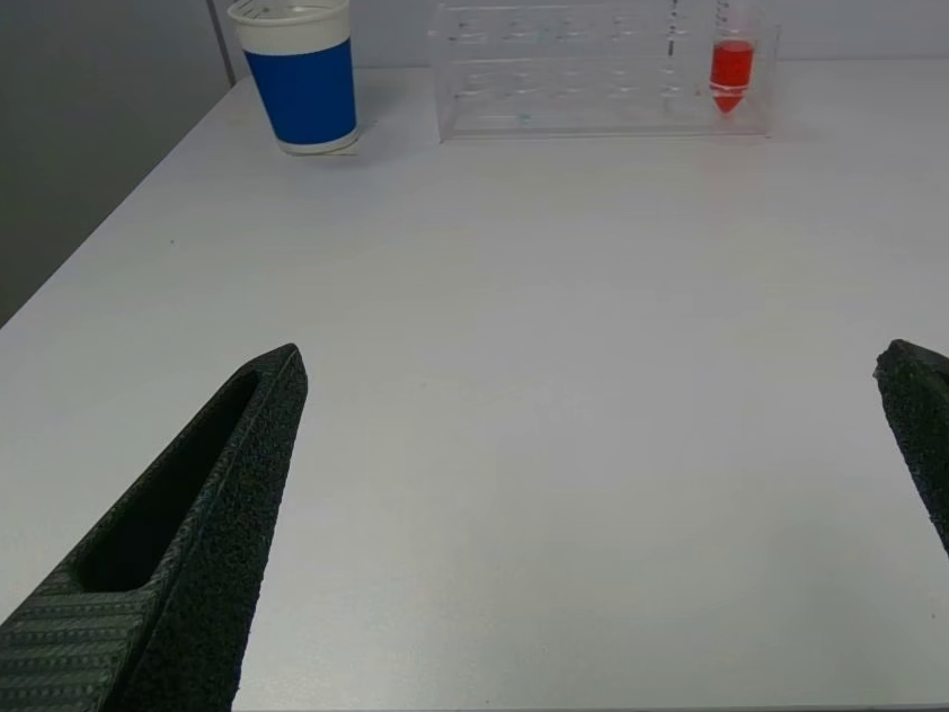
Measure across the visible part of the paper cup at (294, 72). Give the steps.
Physical size ~ 6.6 cm
Opposite edges: (252, 75), (352, 68)
Size in pixels = sqrt((352 - 252)**2 + (75 - 68)**2) = 100 px
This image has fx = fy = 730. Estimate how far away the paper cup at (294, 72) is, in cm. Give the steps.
Depth = focal length * physical size / size in pixels = 730 * 6.6 / 100 = 48.2 cm
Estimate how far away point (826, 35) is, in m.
0.637
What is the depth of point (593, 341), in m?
0.346
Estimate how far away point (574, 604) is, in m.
0.240
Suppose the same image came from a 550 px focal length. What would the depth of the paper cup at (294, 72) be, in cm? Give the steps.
Depth = focal length * physical size / size in pixels = 550 * 6.6 / 100 = 36.3 cm
